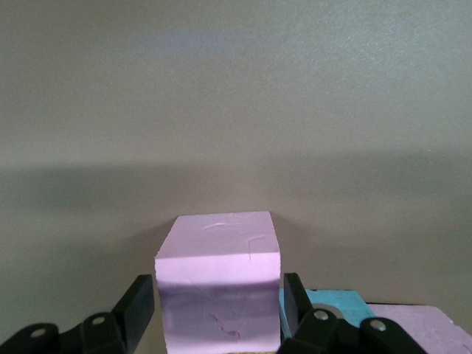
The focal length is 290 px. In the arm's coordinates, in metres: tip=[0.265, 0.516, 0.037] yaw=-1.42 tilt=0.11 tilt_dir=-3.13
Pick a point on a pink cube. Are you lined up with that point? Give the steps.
Pink cube: at (218, 259)
Where the gripper would land: (218, 282)
Offset right in the image ~ 0.002 m
Offset up in the image ~ 0.024 m
Image right, in the arm's axes = (cos(yaw), sin(yaw)) = (cos(-1.42), sin(-1.42)) = (0.150, -0.989)
Image up, in the arm's axes = (-sin(yaw), cos(yaw)) = (0.989, 0.150)
Move = offset right * image right + offset up * image up = 0.002 * (0.150, -0.989) + 0.024 * (0.989, 0.150) = (0.024, 0.002) m
Goal = tip + move = (0.265, 0.516) + (0.024, 0.002) = (0.289, 0.518) m
Distance to move = sqrt(0.024**2 + 0.002**2) = 0.024 m
Lined up (within 0.02 m)? 0.024 >= 0.02, so no
